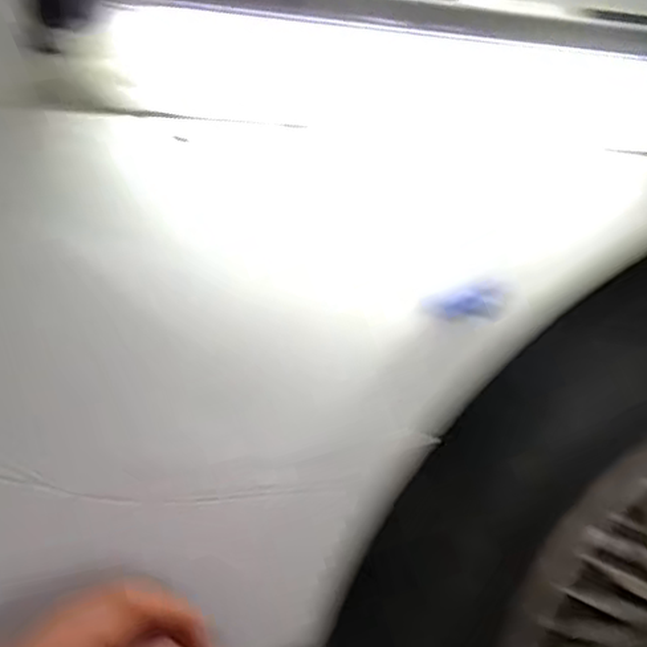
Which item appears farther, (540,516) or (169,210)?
(540,516)

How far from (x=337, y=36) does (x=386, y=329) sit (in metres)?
0.179

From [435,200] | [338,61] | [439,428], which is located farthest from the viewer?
[439,428]

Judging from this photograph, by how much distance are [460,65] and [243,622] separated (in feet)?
1.241

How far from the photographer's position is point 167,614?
1.423 feet

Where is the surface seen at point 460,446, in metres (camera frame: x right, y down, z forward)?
(0.103, 0.091, 0.585)

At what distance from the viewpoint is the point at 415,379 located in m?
0.479

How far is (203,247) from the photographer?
43.0 centimetres

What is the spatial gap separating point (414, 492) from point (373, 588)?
3.13 inches

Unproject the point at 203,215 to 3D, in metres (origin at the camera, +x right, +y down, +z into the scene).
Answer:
(-0.065, -0.059, 0.418)

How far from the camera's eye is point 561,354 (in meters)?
0.571

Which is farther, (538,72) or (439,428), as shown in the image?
(439,428)

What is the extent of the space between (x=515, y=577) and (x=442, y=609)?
2.43 inches

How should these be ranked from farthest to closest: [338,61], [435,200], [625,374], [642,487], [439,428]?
[642,487] > [625,374] > [439,428] > [435,200] > [338,61]

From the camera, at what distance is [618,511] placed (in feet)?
2.077

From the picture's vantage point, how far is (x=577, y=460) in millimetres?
606

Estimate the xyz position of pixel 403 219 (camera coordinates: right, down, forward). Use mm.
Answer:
(47, -61, 448)

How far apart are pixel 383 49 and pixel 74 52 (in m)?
0.153

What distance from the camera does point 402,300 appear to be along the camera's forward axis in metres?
0.469

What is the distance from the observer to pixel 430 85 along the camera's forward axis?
15.85 inches

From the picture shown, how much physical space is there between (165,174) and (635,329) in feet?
1.197

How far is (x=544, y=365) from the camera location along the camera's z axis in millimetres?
574

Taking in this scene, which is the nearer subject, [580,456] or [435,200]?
[435,200]
